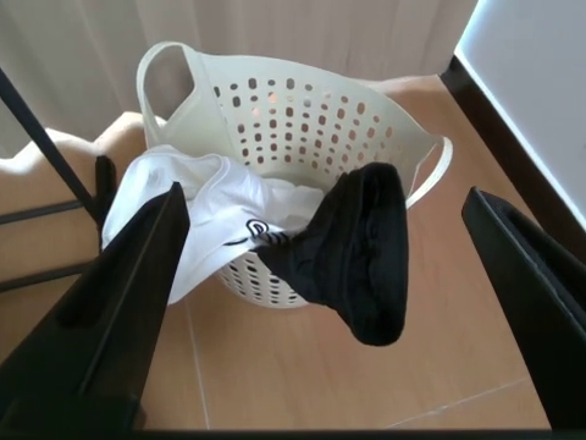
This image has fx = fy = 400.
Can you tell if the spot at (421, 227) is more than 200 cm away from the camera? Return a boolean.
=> False
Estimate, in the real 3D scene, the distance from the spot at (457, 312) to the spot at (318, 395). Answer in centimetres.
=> 34.3 cm
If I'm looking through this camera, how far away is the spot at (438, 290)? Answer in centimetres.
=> 85.2 cm
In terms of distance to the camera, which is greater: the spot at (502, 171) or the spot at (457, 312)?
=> The spot at (502, 171)
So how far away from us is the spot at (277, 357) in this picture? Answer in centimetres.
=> 75.5 cm
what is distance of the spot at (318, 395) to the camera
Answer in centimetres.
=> 72.4 cm
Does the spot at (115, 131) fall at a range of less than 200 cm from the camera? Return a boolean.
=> True
